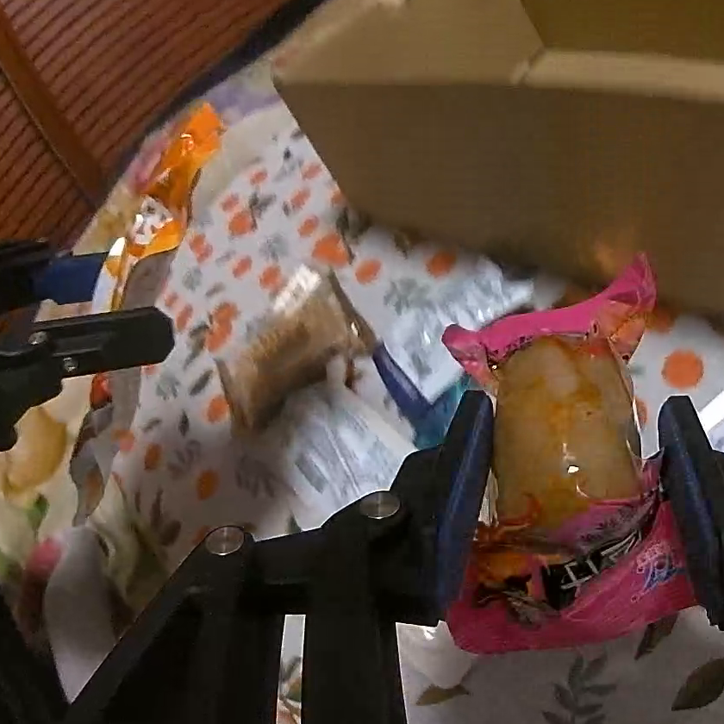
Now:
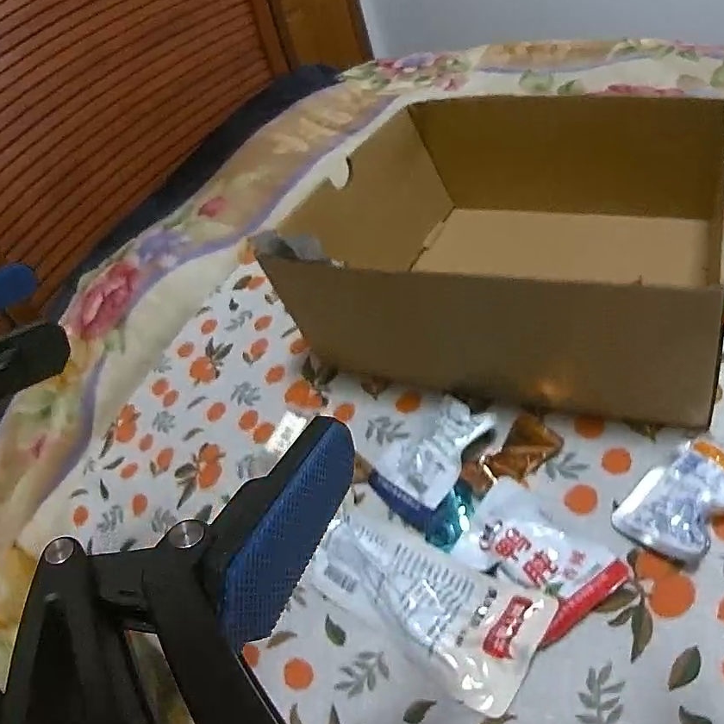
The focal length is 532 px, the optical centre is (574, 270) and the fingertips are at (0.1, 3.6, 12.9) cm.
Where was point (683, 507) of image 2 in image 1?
out of view
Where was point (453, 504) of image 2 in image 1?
[455, 397]
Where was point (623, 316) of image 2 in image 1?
[720, 150]
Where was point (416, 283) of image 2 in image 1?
[459, 95]
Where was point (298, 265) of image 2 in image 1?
[332, 86]
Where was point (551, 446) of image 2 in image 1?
[600, 334]
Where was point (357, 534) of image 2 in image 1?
[338, 421]
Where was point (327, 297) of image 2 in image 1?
[355, 118]
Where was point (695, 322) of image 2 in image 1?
out of view
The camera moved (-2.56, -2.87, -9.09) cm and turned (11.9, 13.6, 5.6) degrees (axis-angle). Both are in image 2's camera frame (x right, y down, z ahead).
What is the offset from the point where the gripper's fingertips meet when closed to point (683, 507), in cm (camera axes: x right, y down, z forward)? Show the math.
Same point in image 1: out of view, so can't triangulate
Depth by eye ≈ 27.2 cm
Right of the camera ≈ 6.1 cm
Down from the camera ≈ 13.2 cm
From the fingertips = (right, down, depth) - fingertips = (6.1, 13.2, 27.2) - (0.1, 3.6, 12.9) = (6.0, 9.6, 14.3) cm
Between the fingers? no
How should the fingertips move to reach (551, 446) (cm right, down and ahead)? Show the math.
Same point in image 1: (600, 334)
Lens distortion: small
Without the rotation = (600, 334) rotated by (-11.9, -13.6, -5.6) degrees = (483, 456)
Shift in x = 483 - 551 = -68 px
Pixels from centre = 483 - 574 = -91 px
Depth = (focal length * move right - pixels from centre * move ahead) / shift = (532 * (-2.56) - (-91) * (-9.09)) / (-68) = (-1361.92 - 827.19) / (-68) = -2189.11 / (-68) = 32.2 cm
Right of the camera ≈ -1.5 cm
Down from the camera ≈ 11.0 cm
From the fingertips = (right, down, depth) - fingertips = (-1.5, 11.0, 32.2) - (0.1, 3.6, 12.9) = (-1.6, 7.4, 19.3) cm
Between the fingers? no
